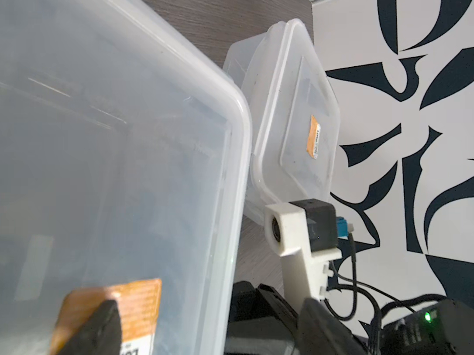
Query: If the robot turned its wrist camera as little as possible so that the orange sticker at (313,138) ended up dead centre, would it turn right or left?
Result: Right.
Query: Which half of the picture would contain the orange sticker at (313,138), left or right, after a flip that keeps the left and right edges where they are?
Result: Right.
